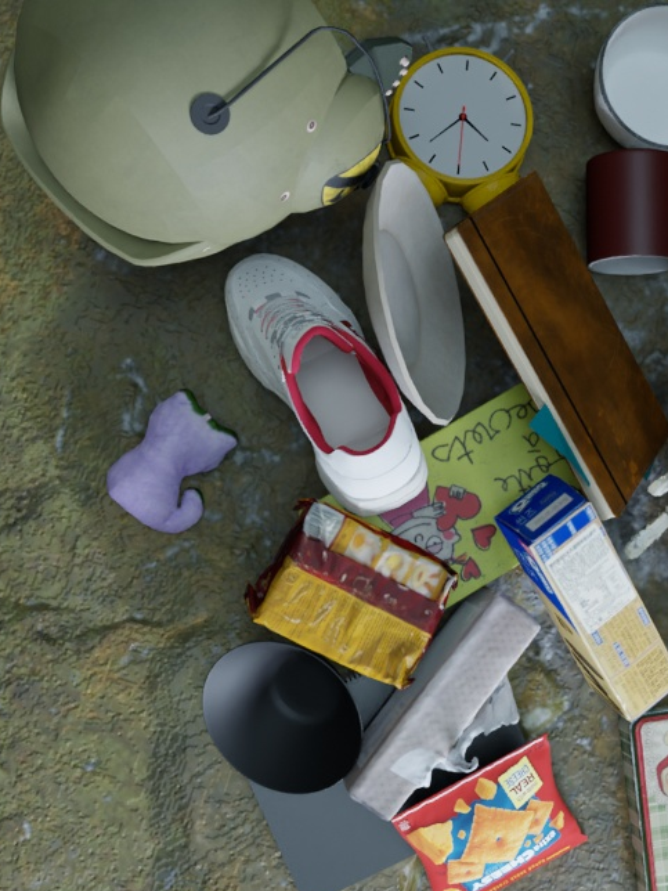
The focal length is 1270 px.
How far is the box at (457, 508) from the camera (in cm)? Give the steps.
Edges: (372, 526), (519, 385)
Actual size ≈ 15.6 cm
Size in the image = √((519 - 372)² + (526 - 385)²) = 204 px
Depth = focal length × actual size / size in the image = 1270 × 15.6 / 204 = 97.1 cm
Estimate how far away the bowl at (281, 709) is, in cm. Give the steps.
Edges: (203, 719), (360, 719)
Actual size ≈ 11.5 cm
Size in the image = 360 - 203 = 157 px
Depth = focal length × actual size / size in the image = 1270 × 11.5 / 157 = 93.0 cm
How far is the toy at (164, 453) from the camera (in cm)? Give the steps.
Edges: (208, 414), (132, 517)
Actual size ≈ 9.6 cm
Size in the image = √((208 - 132)² + (517 - 414)²) = 128 px
Depth = focal length × actual size / size in the image = 1270 × 9.6 / 128 = 95.2 cm
